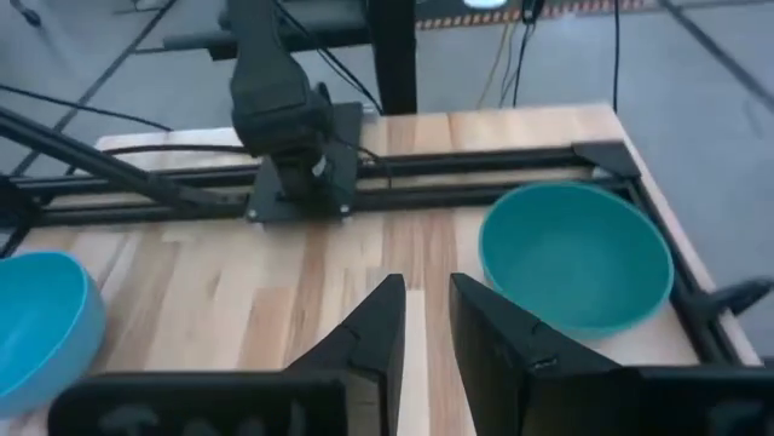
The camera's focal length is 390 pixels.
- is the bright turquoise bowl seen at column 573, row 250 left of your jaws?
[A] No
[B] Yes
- [A] No
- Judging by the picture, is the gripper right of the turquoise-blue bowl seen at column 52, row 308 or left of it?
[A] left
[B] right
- [B] right
